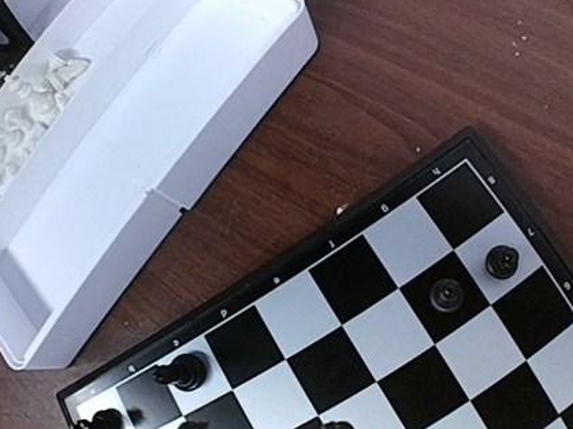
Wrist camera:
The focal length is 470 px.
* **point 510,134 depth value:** 0.230 m
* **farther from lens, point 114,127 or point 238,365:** point 114,127
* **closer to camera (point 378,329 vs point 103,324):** point 378,329
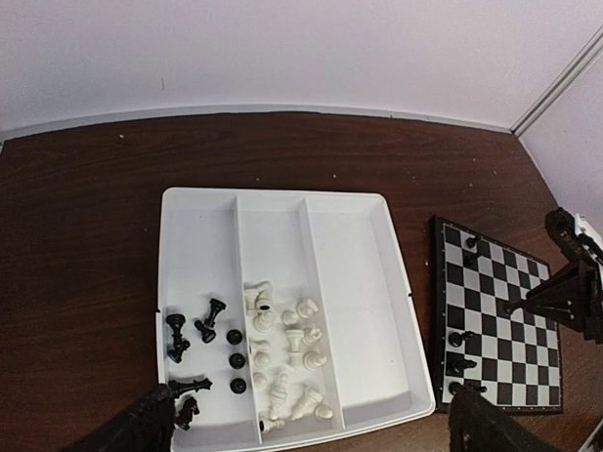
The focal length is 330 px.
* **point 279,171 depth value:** 0.443 m
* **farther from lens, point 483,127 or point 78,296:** point 483,127
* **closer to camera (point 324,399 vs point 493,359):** point 324,399
